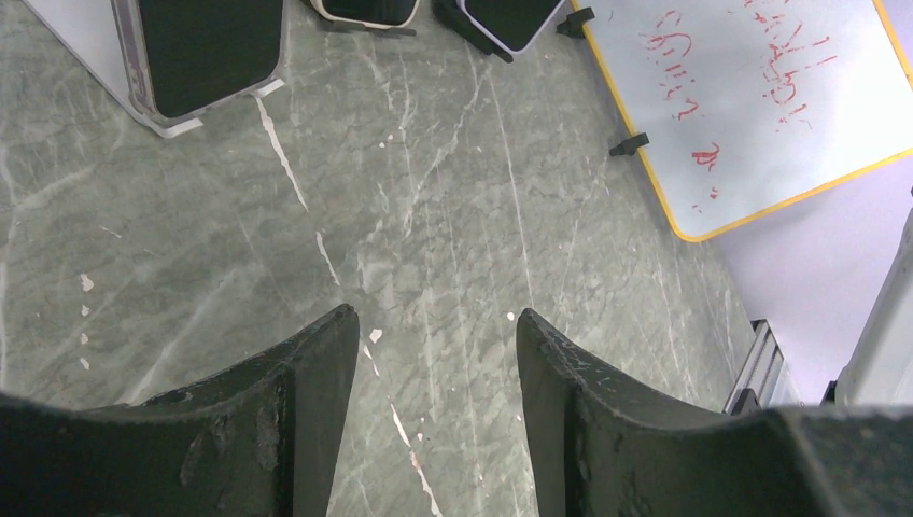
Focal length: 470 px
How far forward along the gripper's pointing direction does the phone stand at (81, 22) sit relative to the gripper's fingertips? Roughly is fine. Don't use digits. twelve centimetres
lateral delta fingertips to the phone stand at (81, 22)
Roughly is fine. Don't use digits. left by sixteen centimetres
